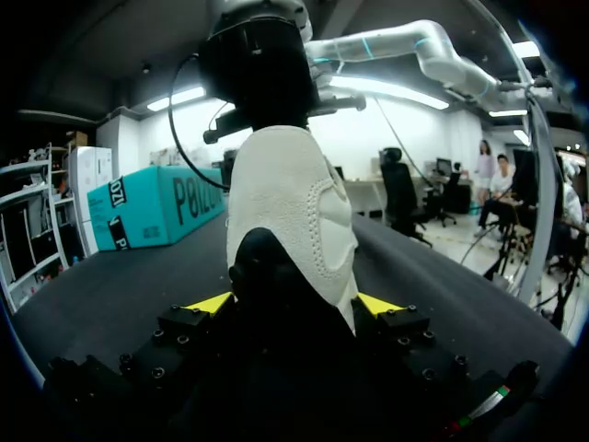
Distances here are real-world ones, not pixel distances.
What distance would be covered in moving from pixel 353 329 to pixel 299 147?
0.316 ft

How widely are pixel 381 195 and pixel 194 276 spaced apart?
3406mm

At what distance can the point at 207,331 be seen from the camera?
0.216 ft

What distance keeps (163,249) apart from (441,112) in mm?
5436

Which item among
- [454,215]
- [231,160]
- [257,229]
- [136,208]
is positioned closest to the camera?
[257,229]

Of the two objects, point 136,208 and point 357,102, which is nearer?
point 357,102

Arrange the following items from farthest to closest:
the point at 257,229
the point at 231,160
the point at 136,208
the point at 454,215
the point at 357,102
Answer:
the point at 454,215 → the point at 231,160 → the point at 136,208 → the point at 357,102 → the point at 257,229

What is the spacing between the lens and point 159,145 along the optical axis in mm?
2756

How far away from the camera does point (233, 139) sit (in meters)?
2.806

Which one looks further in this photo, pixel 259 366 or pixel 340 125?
pixel 340 125

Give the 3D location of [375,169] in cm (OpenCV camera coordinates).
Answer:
(145.8, -100.9, 320.0)

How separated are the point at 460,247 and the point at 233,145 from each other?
3.539 meters

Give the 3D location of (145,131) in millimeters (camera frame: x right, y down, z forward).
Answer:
(-2936, -1862, 2644)

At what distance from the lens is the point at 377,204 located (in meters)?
3.328

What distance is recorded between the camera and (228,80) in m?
0.095

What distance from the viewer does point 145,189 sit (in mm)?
288

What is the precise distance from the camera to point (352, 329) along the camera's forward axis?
0.297 ft

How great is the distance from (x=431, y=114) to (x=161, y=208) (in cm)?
502.7

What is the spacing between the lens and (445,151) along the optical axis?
3.309m

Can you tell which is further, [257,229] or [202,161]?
[202,161]

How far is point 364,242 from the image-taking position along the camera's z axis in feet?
0.848

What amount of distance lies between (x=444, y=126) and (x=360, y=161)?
9.047 ft

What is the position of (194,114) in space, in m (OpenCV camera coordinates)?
(-1.777, -1.967, 2.699)
